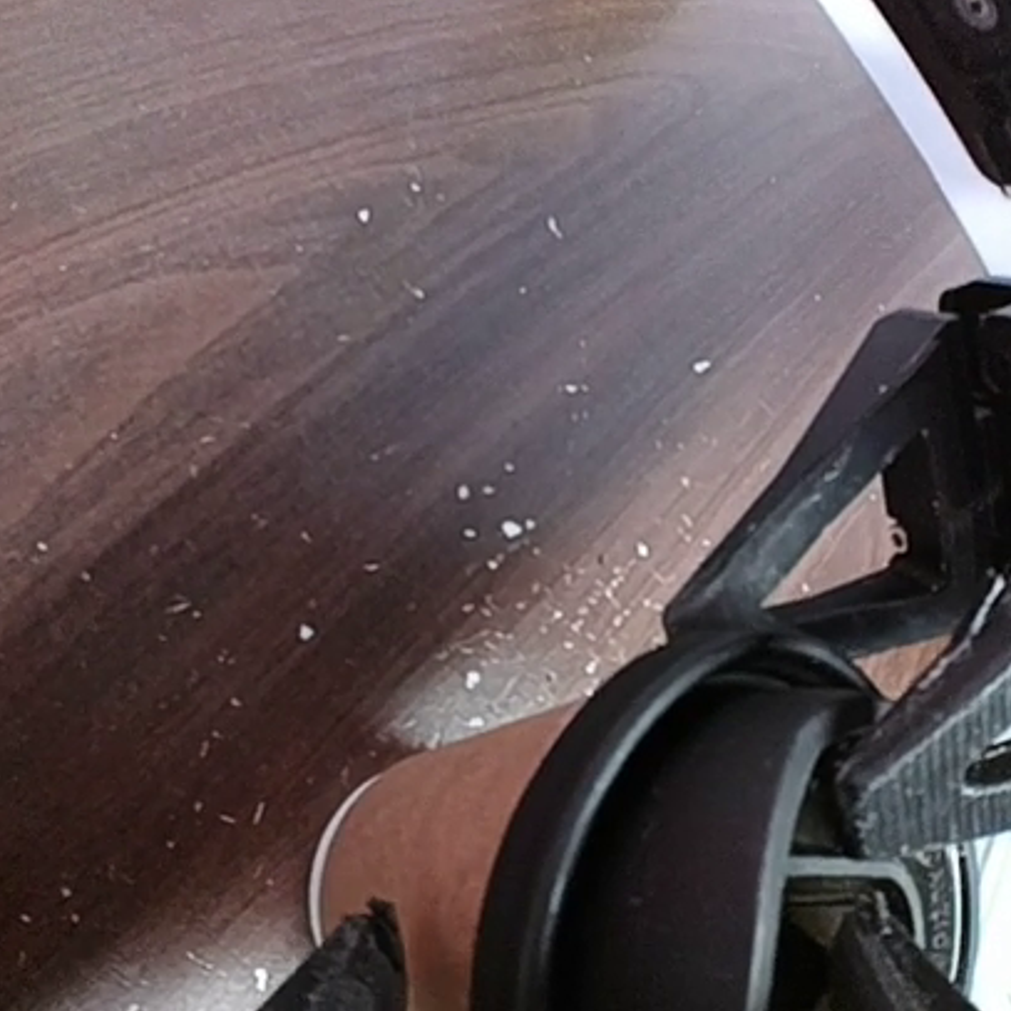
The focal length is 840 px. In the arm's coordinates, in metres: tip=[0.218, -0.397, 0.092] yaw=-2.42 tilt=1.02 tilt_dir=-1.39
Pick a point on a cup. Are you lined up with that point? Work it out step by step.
Cup: at (416, 838)
Where the gripper would land if lowered straight down: (615, 955)
Offset right in the picture ≈ -0.012 m
Offset up in the picture ≈ 0.014 m
Picture right, in the arm's axes = (cos(yaw), sin(yaw)) = (cos(-2.42), sin(-2.42)) = (-0.751, -0.661)
Picture up, in the arm's axes = (-sin(yaw), cos(yaw)) = (0.661, -0.751)
Move = offset right * picture right + offset up * picture up = -0.012 * (-0.751, -0.661) + 0.014 * (0.661, -0.751) = (0.018, -0.003) m
Target = tip + move = (0.218, -0.397) + (0.018, -0.003) = (0.236, -0.400) m
Length of the move = sqrt(0.018^2 + (-0.003)^2) = 0.018 m
Lined up (within 0.02 m)? 0.018 < 0.02, so yes
